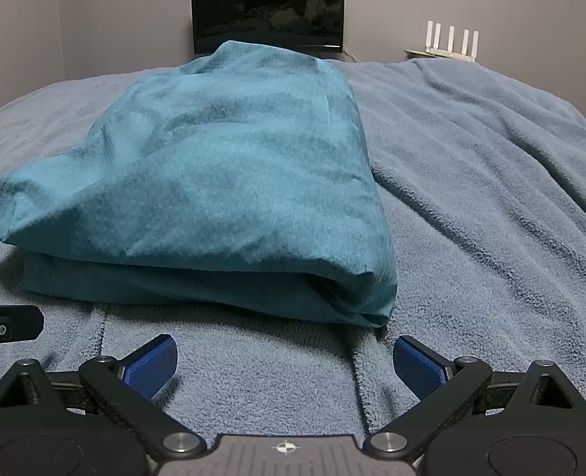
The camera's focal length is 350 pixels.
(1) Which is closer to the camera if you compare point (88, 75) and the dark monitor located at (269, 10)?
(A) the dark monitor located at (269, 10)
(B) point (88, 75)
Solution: (A) the dark monitor located at (269, 10)
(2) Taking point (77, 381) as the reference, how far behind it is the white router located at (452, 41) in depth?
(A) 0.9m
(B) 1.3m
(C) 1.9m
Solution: (B) 1.3m
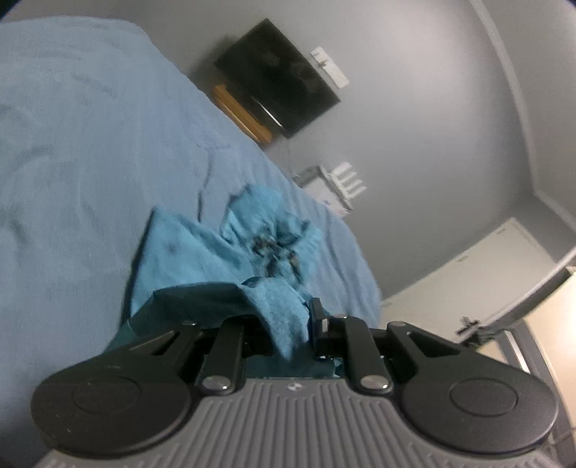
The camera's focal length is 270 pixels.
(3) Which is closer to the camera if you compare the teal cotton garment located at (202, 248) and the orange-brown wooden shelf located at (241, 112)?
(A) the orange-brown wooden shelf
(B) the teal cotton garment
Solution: (B) the teal cotton garment
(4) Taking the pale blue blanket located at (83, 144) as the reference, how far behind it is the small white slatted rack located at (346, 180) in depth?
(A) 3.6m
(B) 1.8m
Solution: (B) 1.8m
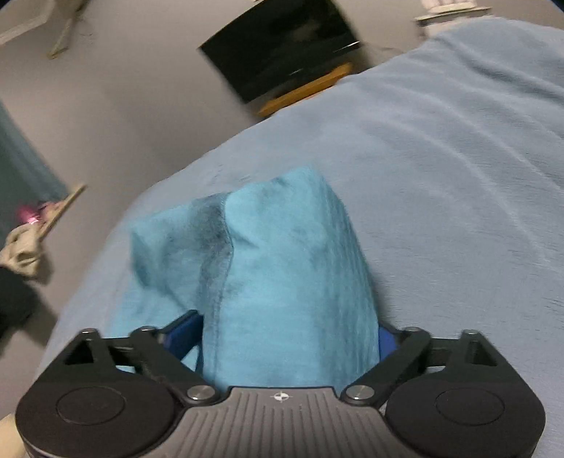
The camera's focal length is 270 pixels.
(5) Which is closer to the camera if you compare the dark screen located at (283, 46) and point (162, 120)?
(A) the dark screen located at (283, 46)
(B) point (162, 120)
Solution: (A) the dark screen located at (283, 46)
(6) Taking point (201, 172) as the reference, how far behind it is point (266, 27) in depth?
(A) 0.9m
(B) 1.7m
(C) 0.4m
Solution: (C) 0.4m
